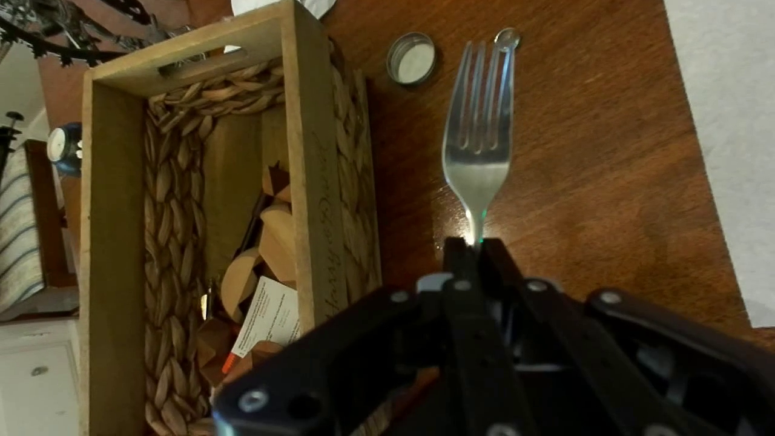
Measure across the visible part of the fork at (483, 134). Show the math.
Actual span ≈ 2.7 cm
Edge pixels: (444, 131), (512, 137)
Span in the image = √((512 − 444)² + (137 − 131)²) = 68 px
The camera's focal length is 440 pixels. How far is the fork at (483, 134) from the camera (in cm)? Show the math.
Distance = focal length × actual span / span in the image = 440 × 2.7 / 68 = 17.5 cm
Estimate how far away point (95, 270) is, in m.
0.325
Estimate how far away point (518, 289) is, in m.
0.127
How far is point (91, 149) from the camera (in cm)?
33.6
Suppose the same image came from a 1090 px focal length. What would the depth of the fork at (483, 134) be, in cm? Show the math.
Distance = focal length × actual span / span in the image = 1090 × 2.7 / 68 = 43.3 cm
